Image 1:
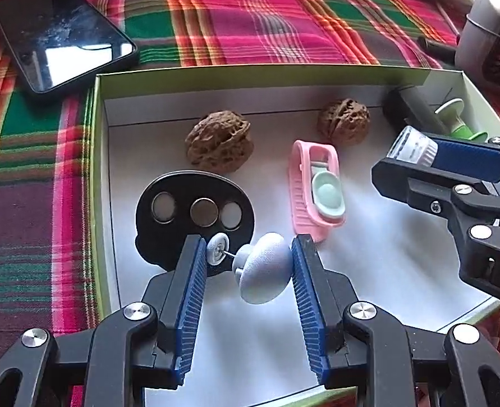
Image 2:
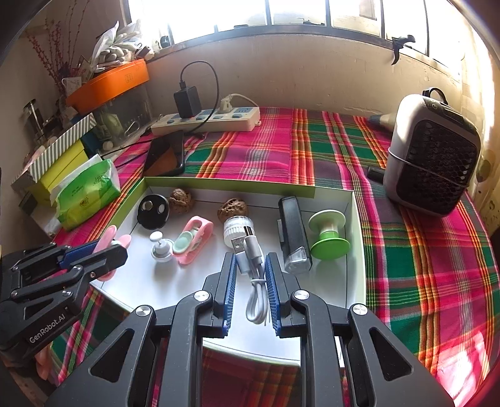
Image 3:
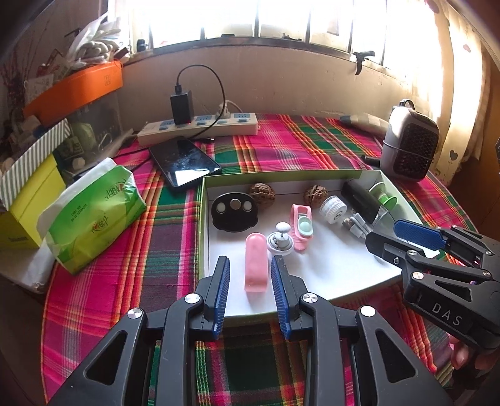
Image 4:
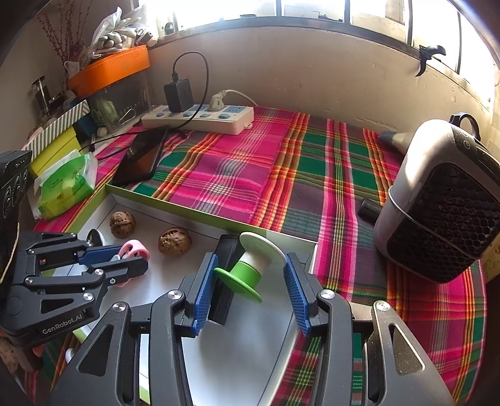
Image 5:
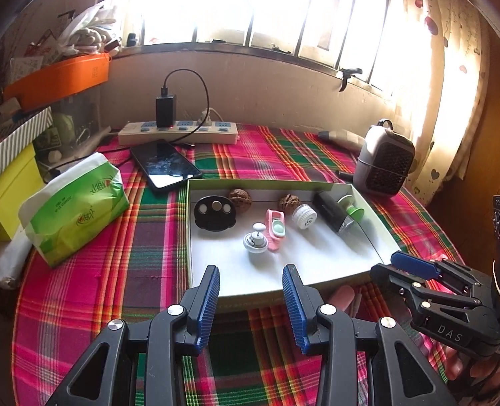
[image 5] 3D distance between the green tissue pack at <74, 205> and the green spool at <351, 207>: 35.1 centimetres
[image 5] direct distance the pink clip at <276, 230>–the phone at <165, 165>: 20.2 centimetres
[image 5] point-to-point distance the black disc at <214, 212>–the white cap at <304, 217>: 10.3 centimetres
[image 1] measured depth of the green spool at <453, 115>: 18.8 centimetres
